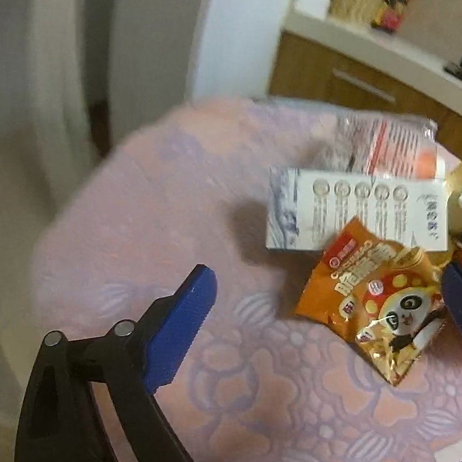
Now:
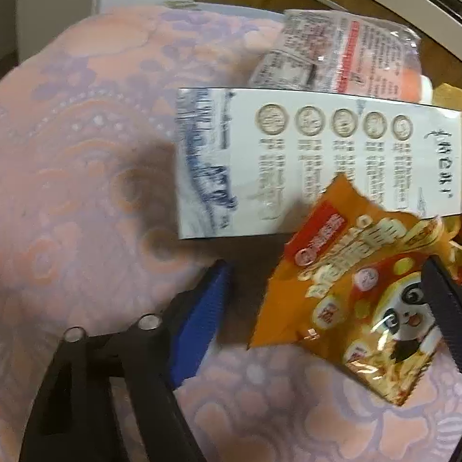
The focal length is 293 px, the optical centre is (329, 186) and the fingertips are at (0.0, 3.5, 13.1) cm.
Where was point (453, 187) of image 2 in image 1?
[438, 231]
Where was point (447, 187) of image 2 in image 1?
[434, 231]
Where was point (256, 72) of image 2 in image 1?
[316, 158]
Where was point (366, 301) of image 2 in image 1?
[375, 302]
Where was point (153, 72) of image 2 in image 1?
[245, 153]
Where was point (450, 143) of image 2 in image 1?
[436, 202]
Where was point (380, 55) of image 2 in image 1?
[401, 145]
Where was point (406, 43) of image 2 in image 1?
[424, 134]
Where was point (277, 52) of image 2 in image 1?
[329, 145]
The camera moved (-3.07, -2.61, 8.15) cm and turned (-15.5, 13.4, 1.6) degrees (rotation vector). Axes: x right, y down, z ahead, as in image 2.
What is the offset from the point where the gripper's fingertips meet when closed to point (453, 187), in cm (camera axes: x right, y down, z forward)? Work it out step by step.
Same point in image 1: (438, 231)
Lens distortion: small
With the camera's turn undone = (438, 231) rotated by (15.5, -13.4, -1.6) degrees = (364, 149)
Disparity in x = 364 - 453 = -89 px
Pixels from centre = 364 - 329 = 35 px
Depth = (focal length · move right - pixels from centre · move ahead) / disparity = (293 · (-3.07) - 35 · 8.15) / (-89) = (-899.51 - 285.25) / (-89) = -1184.76 / (-89) = 13.3 cm
Right of the camera ≈ 6.0 cm
Down from the camera ≈ 0.0 cm
Offset = (right, down, depth) - fingertips = (6.0, 0.0, 13.3) - (0.0, 3.5, 13.1) = (6.0, -3.5, 0.2) cm
Between the fingers? no
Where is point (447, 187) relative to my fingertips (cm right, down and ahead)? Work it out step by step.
Same point in image 1: (434, 231)
Lens distortion: small
With the camera's turn undone = (434, 231) rotated by (15.5, -13.4, -1.6) degrees = (361, 149)
Disparity in x = 361 - 447 = -86 px
Pixels from centre = 361 - 329 = 32 px
Depth = (focal length · move right - pixels from centre · move ahead) / disparity = (293 · (-3.07) - 32 · 8.15) / (-86) = (-899.51 - 260.8) / (-86) = -1160.31 / (-86) = 13.5 cm
Right of the camera ≈ 5.8 cm
Down from the camera ≈ 0.1 cm
Offset = (right, down, depth) - fingertips = (5.8, 0.1, 13.5) - (0.0, 3.5, 13.1) = (5.8, -3.4, 0.4) cm
Between the fingers? no
